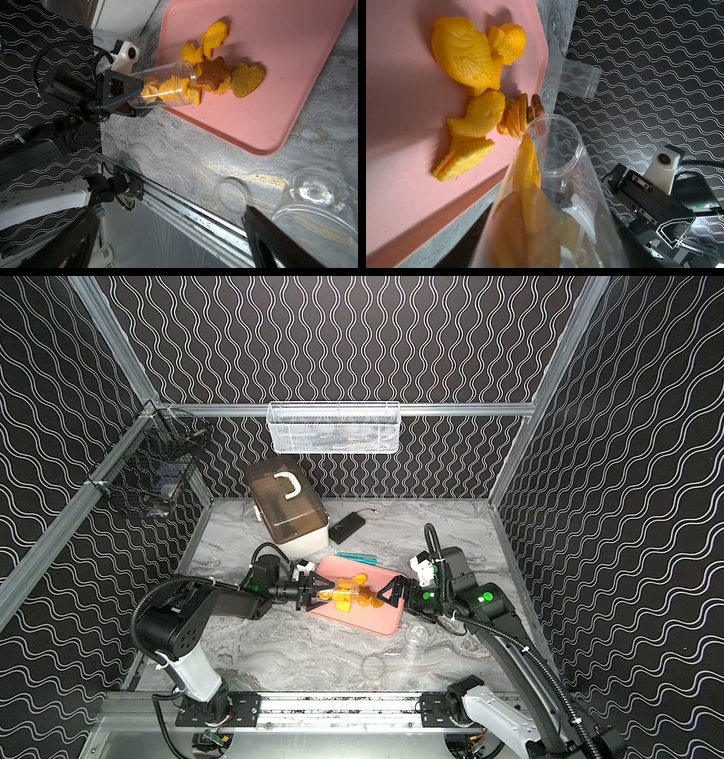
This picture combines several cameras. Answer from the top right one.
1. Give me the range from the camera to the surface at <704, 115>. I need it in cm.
It's roughly 57.2 centimetres from the lens.
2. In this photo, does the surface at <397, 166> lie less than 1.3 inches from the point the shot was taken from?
No.
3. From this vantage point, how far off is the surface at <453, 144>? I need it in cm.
It's about 11.4 centimetres away.
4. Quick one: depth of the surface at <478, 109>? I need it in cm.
I'd say 11.9 centimetres.
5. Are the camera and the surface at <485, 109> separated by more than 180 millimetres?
No.
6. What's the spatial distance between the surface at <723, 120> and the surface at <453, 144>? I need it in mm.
Around 885 millimetres, point to point.
